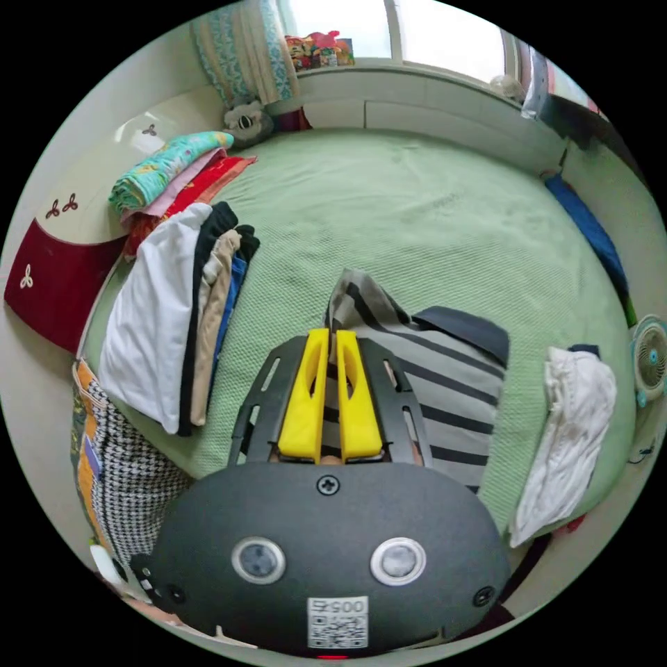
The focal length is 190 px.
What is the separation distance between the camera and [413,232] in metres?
0.356

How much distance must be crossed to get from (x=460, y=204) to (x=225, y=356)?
0.669 meters

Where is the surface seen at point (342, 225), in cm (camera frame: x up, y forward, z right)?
(24.4, 38.2, 1.2)

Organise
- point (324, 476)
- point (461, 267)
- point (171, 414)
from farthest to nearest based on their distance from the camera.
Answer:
point (461, 267)
point (171, 414)
point (324, 476)

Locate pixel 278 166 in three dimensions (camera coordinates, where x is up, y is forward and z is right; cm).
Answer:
(69.5, 58.7, -23.7)

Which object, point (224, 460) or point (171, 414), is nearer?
point (171, 414)

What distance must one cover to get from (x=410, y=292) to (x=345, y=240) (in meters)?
0.168

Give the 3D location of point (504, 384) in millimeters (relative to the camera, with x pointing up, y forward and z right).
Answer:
(-70, 222, 251)

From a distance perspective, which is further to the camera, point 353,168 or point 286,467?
point 353,168

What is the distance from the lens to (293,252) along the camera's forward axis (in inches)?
14.44

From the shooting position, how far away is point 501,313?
269mm

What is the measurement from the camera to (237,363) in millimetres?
299

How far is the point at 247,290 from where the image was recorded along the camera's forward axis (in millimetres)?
344

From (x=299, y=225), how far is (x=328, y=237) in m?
0.089

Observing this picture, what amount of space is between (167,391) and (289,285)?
0.270 m

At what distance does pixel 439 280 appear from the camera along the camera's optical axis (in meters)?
0.308

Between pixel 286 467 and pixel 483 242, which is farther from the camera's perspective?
pixel 483 242

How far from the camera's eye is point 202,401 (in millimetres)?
263

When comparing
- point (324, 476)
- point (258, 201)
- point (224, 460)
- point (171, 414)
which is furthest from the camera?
point (258, 201)

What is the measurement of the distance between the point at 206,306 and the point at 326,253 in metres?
0.238

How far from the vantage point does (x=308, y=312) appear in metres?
0.312

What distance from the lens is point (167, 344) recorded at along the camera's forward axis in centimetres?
22.1

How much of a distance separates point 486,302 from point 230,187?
93.0cm
